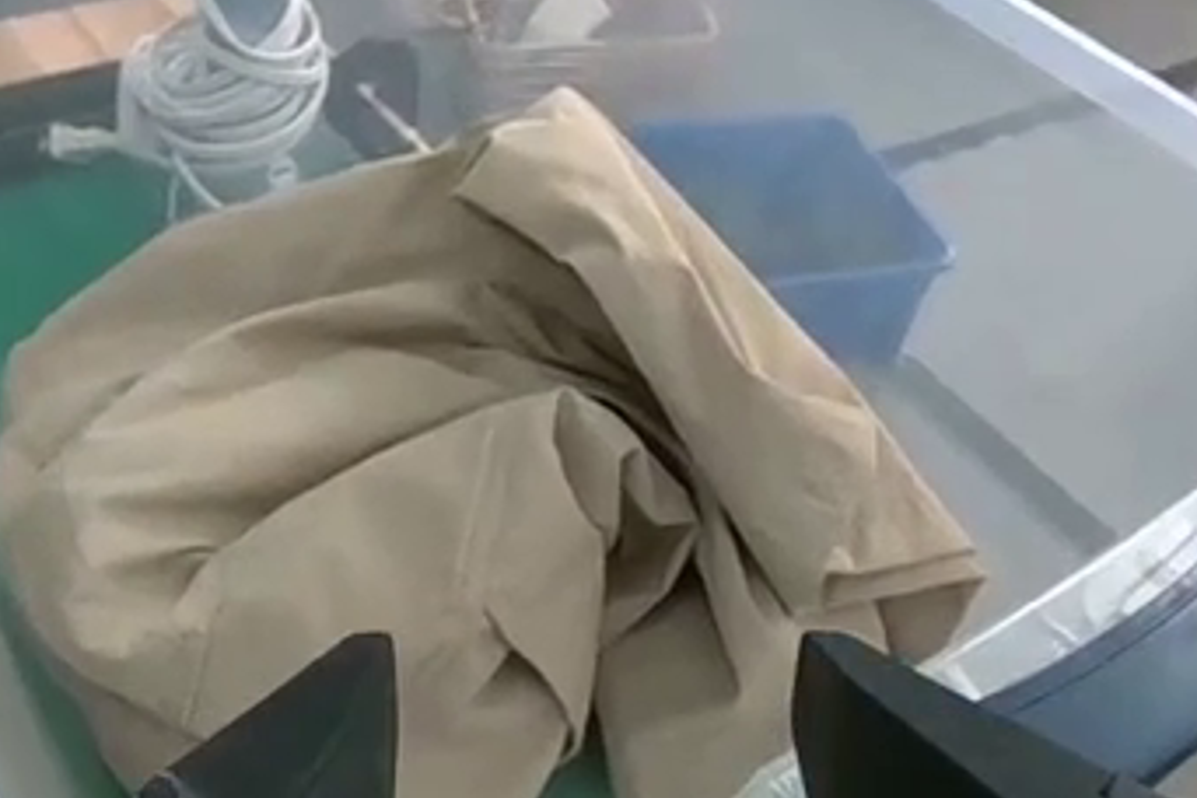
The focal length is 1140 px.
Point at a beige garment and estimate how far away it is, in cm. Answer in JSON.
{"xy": [449, 449], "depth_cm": 33.4}
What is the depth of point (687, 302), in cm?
33.8
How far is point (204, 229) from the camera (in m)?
0.426
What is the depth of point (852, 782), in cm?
9.3
